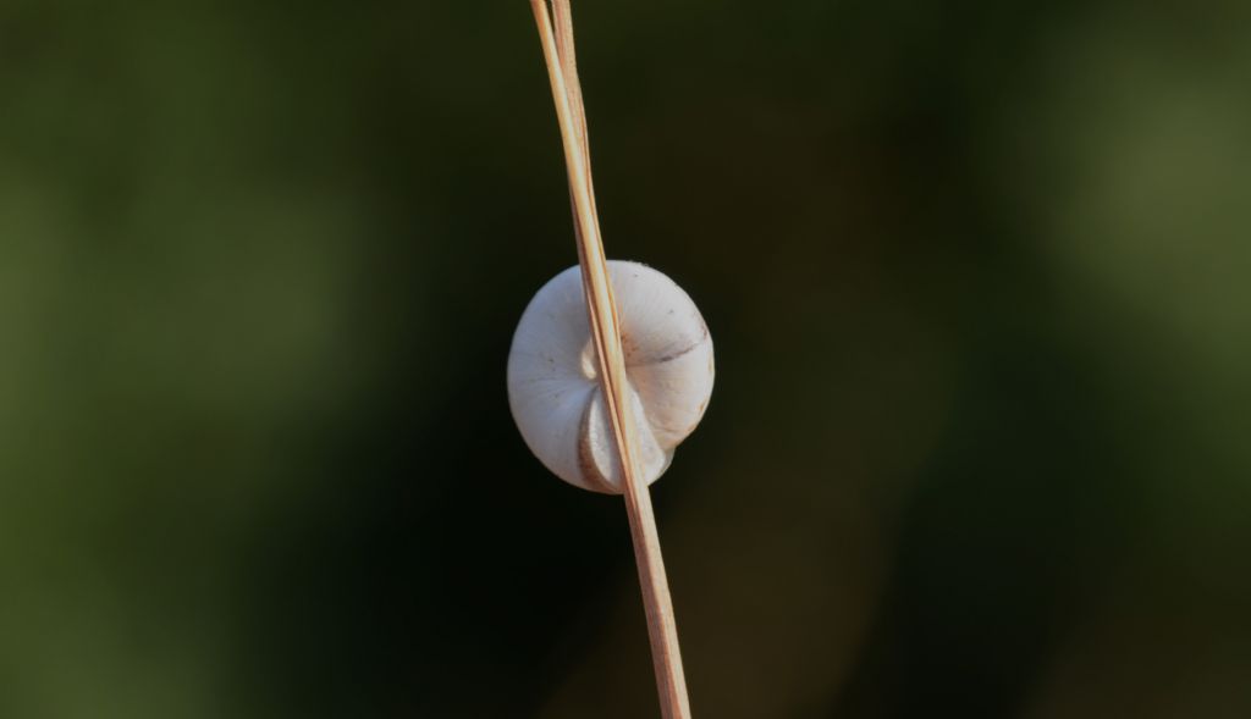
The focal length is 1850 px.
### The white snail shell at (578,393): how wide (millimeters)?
13 millimeters

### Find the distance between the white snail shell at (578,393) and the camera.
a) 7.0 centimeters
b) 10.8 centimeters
b) 10.8 centimeters

